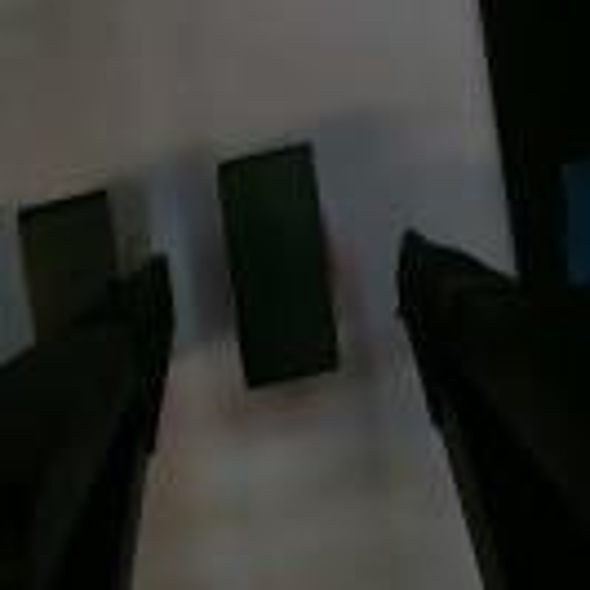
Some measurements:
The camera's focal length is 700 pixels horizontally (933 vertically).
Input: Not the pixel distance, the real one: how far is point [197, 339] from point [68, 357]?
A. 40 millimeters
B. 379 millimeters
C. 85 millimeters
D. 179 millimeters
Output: C. 85 millimeters
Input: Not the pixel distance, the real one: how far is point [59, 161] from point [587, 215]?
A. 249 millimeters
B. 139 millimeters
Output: B. 139 millimeters
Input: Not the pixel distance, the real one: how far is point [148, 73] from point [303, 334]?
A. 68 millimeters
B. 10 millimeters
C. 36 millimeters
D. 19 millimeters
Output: A. 68 millimeters
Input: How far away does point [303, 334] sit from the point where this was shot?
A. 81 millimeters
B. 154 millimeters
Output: B. 154 millimeters
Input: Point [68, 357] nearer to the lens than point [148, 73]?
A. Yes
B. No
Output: A. Yes
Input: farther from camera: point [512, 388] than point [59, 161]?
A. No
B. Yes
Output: A. No
